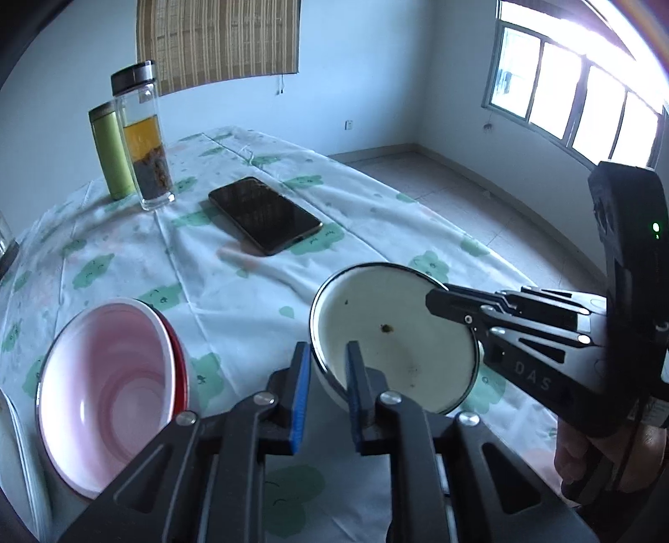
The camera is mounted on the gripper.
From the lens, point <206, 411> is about 0.141 m away.
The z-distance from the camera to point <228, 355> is 0.170 m.
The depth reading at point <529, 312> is 0.129 m.
